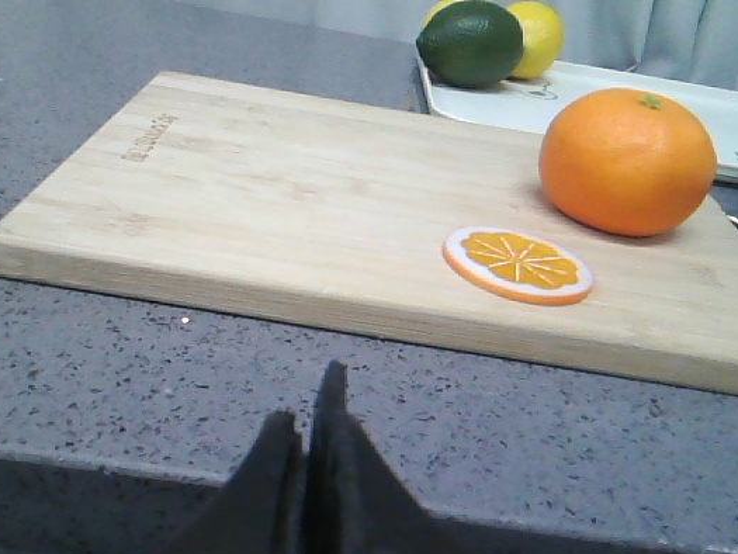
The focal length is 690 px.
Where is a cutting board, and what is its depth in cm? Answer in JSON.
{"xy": [235, 197], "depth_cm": 29.6}
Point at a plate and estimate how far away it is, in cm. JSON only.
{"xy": [525, 106], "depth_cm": 56.0}
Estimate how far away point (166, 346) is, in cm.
22.7
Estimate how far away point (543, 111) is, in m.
0.555
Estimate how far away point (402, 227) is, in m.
0.295
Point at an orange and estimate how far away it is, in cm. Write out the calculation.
Location: (629, 160)
Endpoints: (605, 229), (650, 93)
Apparent size = sqrt((650 - 605)^2 + (229 - 93)^2) = 143 px
Real size ≈ 6.5 cm
Distance from the camera = focal length * real size / apparent size = 690 * 6.5 / 143 = 31.4 cm
